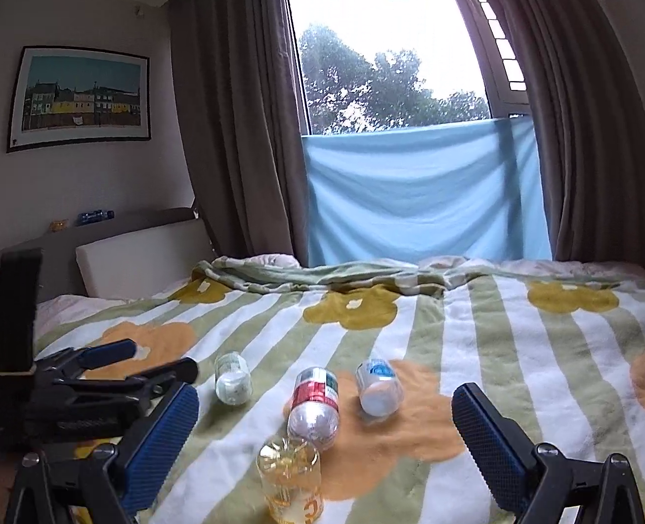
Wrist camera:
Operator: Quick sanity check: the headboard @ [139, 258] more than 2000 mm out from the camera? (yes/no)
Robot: no
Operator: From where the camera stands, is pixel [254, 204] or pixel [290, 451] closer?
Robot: The closer one is pixel [290, 451].
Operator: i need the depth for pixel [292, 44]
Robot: It's 1207 mm away.
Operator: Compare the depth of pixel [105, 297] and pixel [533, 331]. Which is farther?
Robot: Pixel [105, 297], it's more distant.
